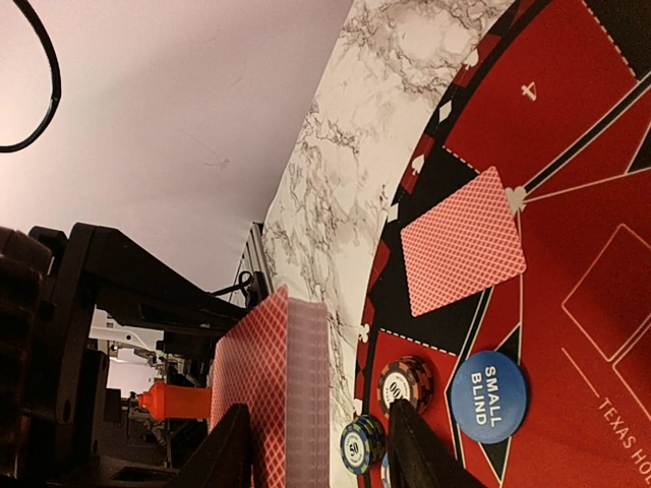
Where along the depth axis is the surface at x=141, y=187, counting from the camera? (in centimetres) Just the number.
55.3
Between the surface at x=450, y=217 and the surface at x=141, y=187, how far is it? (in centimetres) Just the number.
52.5
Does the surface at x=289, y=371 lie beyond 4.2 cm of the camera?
Yep
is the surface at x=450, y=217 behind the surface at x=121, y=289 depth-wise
Yep
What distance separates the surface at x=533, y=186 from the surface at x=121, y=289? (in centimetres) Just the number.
18.9
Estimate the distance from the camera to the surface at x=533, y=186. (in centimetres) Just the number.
15.2
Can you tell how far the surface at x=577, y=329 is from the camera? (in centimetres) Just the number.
11.9
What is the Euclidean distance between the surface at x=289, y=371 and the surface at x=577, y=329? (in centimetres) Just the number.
12.4
